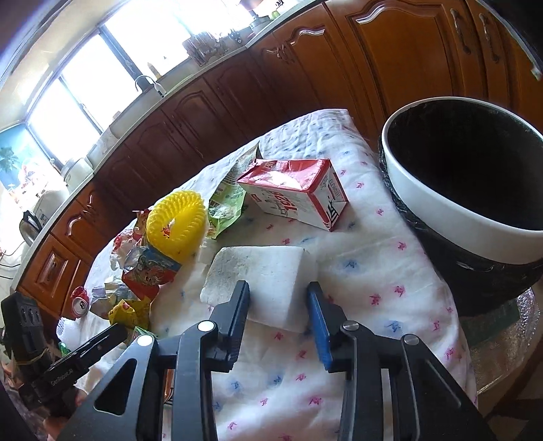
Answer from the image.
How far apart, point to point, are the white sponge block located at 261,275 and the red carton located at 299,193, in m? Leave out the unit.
0.059

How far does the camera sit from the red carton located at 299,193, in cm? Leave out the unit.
13.8

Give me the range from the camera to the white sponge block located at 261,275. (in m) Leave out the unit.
0.123

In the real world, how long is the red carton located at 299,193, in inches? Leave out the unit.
3.6

